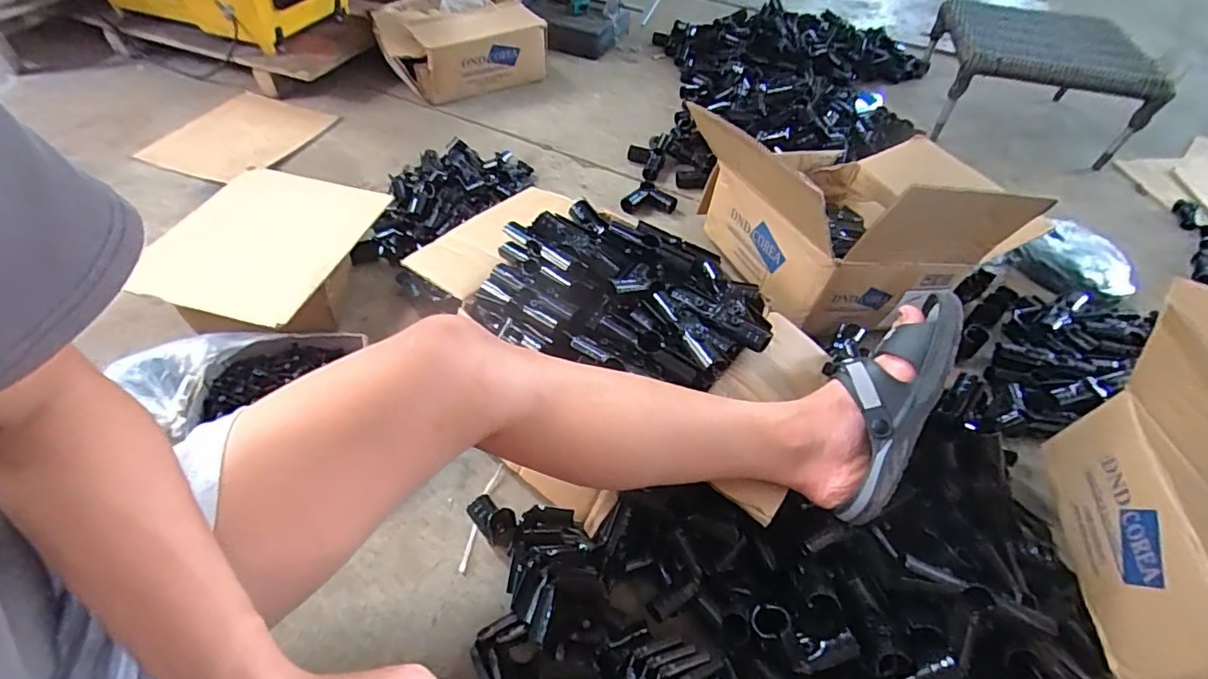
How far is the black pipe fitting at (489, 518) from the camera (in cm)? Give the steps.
Endpoints: (475, 499), (512, 544)
True span ≈ 6.8 cm
Apparent span = √((512 - 475)² + (544 - 499)²) = 58 px
Focal length ≈ 550 px
Distance from the camera = focal length · true span / apparent span = 550 · 6.8 / 58 = 64.5 cm
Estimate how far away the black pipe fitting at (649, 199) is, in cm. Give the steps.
Endpoints: (620, 200), (677, 200)
True span ≈ 11.1 cm
Apparent span = 677 - 620 = 57 px
Distance from the camera = focal length · true span / apparent span = 550 · 11.1 / 57 = 107.1 cm
